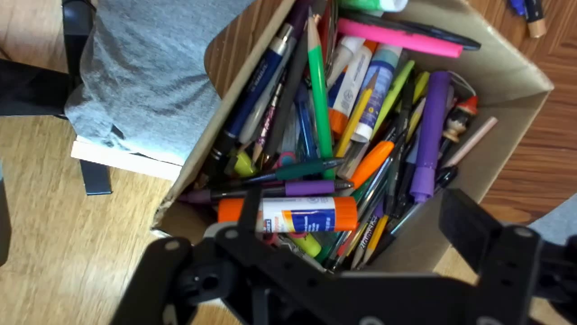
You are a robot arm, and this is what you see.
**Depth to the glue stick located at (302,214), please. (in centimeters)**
The glue stick located at (302,214) sits about 24.8 cm away.

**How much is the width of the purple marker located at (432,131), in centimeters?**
Best guess: 1.8 cm.

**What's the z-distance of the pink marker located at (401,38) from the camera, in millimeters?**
I'd say 231 mm.

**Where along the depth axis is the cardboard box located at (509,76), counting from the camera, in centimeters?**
The depth is 25.9 cm.

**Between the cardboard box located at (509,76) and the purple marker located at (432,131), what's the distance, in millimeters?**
Around 68 mm, point to point.

